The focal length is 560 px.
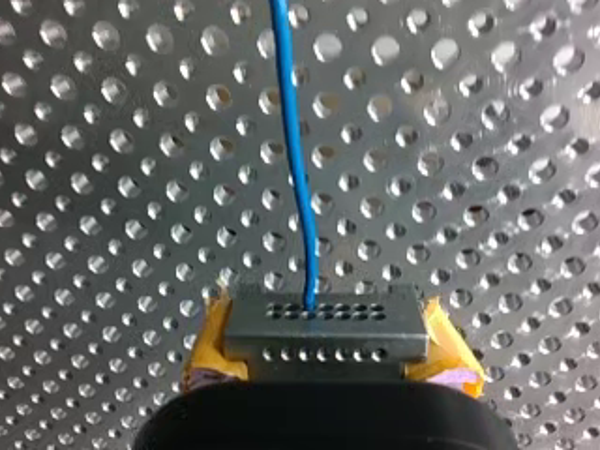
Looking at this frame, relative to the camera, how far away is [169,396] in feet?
0.949

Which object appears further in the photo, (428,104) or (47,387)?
(47,387)

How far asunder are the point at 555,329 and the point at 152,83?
0.190 m

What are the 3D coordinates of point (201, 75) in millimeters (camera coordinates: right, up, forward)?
(-36, 54, 208)

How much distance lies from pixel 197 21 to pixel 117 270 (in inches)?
4.60

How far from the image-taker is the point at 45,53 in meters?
0.213

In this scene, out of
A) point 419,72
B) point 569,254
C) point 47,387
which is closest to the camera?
point 419,72

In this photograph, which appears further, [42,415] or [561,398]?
[42,415]

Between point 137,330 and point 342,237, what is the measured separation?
0.370 ft

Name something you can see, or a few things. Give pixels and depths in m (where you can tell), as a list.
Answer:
- thin blue cable (295, 160)
- perforated metal bench (554, 188): 0.207 m

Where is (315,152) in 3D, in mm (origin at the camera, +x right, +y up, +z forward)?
(6, 28, 216)

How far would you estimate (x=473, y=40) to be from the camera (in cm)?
18.8

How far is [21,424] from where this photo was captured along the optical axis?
31.7cm

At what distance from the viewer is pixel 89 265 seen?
0.257 meters

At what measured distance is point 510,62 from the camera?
0.623 feet

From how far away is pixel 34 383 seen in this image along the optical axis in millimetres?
299

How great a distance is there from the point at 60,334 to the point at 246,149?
14.1 centimetres

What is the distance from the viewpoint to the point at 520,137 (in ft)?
0.671
